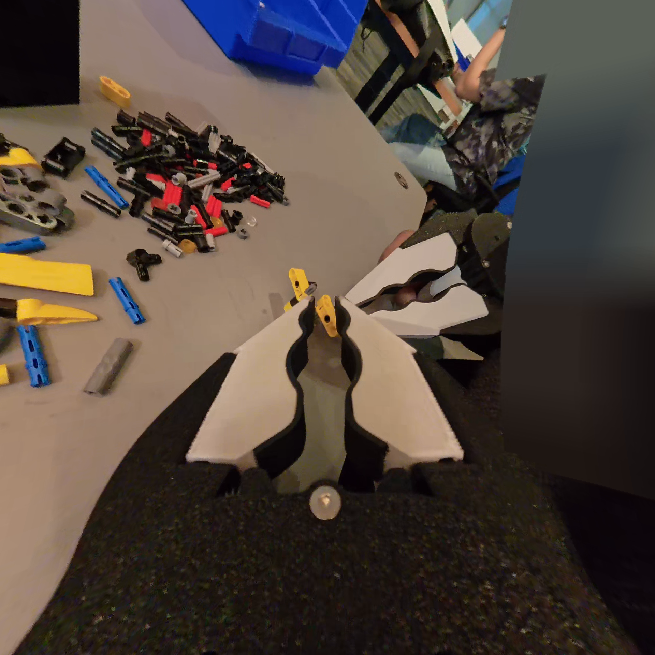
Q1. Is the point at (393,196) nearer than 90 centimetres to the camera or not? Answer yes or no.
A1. Yes.

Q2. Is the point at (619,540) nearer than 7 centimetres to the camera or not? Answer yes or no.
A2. No.

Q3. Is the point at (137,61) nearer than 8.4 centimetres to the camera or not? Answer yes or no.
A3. No.

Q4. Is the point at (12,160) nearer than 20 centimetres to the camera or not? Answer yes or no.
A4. Yes.

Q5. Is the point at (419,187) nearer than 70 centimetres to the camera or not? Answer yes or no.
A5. Yes.

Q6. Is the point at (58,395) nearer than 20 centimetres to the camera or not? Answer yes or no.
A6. Yes.

